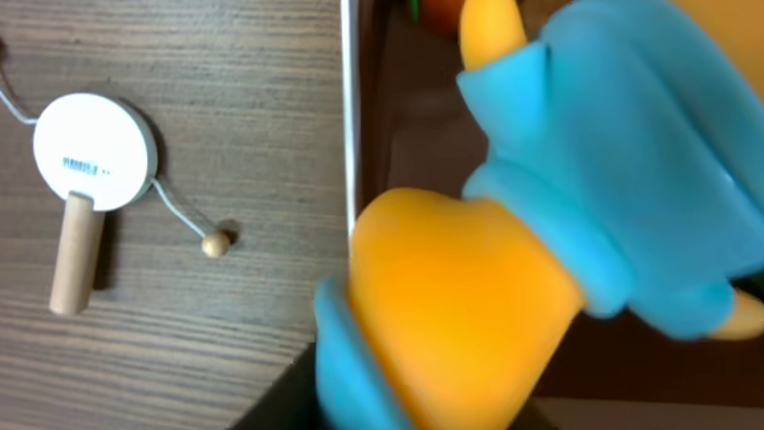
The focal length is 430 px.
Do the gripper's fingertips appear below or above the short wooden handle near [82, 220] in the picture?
In the picture, the gripper's fingertips are below the short wooden handle near [82, 220].
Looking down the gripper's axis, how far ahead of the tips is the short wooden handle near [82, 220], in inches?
About 3.7 inches, forward only.
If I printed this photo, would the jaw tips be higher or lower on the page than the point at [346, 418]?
In the photo, the jaw tips appear higher than the point at [346, 418].
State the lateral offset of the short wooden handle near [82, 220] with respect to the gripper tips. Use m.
Maybe 0.139 meters left.
